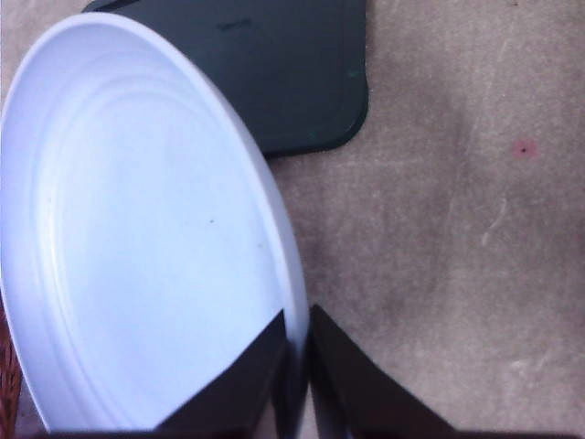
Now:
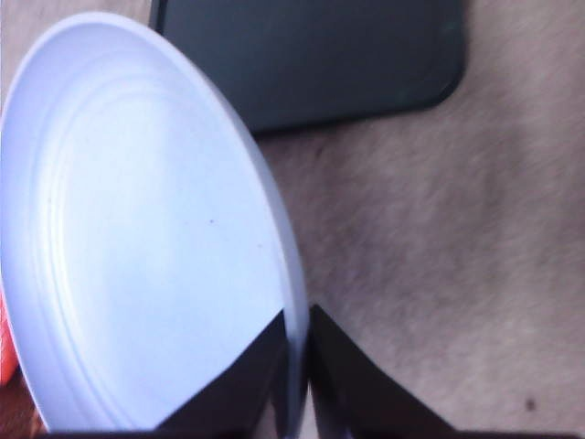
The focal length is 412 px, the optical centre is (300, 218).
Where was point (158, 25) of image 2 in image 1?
hidden
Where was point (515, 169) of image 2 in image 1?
[409, 204]
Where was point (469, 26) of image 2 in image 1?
[368, 74]
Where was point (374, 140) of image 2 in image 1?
[288, 176]
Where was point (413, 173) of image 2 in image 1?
[323, 207]
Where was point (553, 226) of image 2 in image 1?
[442, 255]
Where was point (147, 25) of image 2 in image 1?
hidden
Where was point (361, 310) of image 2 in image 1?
hidden
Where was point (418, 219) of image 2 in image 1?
[328, 251]
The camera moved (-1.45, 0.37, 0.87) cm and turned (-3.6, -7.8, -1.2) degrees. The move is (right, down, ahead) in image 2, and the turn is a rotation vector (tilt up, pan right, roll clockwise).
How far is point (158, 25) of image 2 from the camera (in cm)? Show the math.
In image 1: hidden, so can't triangulate
Depth ≈ 35.3 cm
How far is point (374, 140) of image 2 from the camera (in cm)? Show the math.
In image 1: (288, 176)
Lens distortion: small
Corrected for the turn = (288, 176) rotated by (3.6, 7.8, 1.2) degrees = (346, 150)
Shift in x = 346 - 374 = -28 px
Pixels from centre = 346 - 300 = 46 px
Depth = (focal length · move right - pixels from centre · move ahead) / shift = (412 · (-1.45) - 46 · 0.87) / (-28) = (-597.4 - 40.02) / (-28) = -637.42 / (-28) = 22.8 cm
